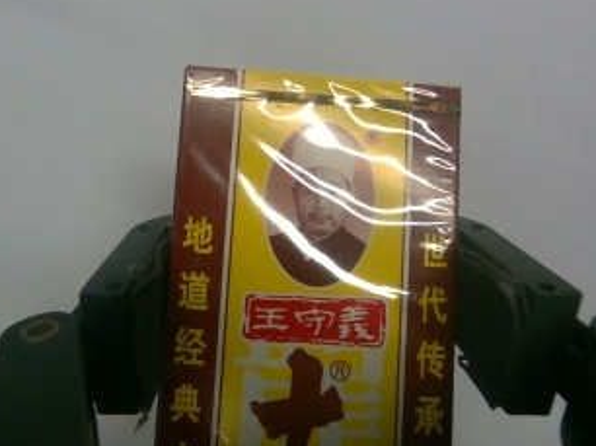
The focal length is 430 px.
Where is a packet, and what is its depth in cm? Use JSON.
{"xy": [310, 343], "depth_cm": 8.0}
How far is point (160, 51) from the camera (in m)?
0.17
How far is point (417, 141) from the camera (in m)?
0.08
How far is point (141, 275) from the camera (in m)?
0.07
